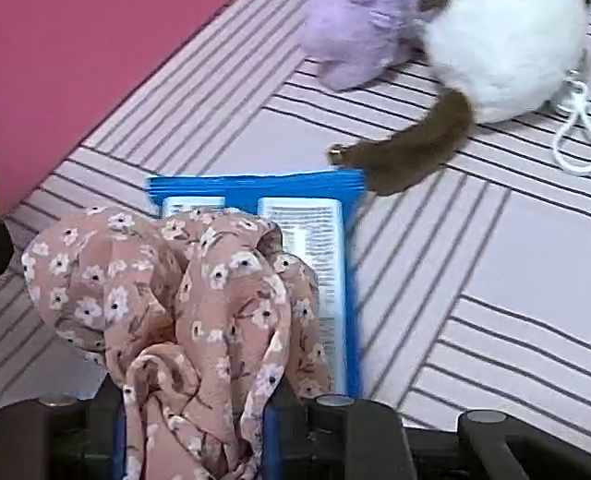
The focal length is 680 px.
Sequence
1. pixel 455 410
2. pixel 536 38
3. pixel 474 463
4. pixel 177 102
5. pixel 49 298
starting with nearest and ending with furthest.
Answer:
pixel 474 463, pixel 49 298, pixel 455 410, pixel 536 38, pixel 177 102

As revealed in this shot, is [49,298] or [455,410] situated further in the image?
[455,410]

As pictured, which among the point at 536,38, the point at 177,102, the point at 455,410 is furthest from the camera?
the point at 177,102

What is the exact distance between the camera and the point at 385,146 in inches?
11.19

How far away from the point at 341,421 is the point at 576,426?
0.15 metres

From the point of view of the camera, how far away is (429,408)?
224mm

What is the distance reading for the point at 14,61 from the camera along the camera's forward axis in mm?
274

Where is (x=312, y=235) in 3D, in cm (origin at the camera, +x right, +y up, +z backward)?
(0.6, 0.1, -25.1)

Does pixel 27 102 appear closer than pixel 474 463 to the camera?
No

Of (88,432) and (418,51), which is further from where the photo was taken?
(418,51)

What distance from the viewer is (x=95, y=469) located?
9.3 cm

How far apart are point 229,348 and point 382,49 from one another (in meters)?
0.23

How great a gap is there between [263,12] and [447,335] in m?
0.24

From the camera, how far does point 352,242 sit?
0.27 metres

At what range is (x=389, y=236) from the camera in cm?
27.3

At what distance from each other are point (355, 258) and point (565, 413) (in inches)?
3.98

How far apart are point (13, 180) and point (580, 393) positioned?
0.838ft

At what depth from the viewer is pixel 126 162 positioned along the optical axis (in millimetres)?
318

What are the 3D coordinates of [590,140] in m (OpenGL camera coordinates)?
(0.138, 0.044, -0.297)

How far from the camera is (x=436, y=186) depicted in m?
0.29

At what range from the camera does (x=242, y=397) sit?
114 mm

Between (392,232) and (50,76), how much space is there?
0.17 metres

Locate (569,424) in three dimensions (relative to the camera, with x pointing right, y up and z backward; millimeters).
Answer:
(94, -61, -213)
